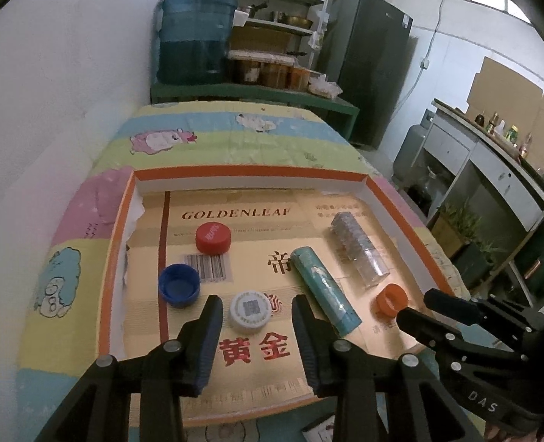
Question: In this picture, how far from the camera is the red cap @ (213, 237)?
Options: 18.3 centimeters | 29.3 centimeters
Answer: 18.3 centimeters

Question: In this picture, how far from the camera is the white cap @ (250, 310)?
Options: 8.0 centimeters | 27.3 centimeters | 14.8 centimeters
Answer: 14.8 centimeters

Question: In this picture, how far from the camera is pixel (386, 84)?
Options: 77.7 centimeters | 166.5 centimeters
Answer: 166.5 centimeters

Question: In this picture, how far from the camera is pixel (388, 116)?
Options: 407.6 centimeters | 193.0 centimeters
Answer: 193.0 centimeters

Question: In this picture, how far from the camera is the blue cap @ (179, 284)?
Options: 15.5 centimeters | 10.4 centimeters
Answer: 15.5 centimeters

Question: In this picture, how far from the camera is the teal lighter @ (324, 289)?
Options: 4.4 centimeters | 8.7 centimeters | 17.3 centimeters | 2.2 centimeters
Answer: 17.3 centimeters

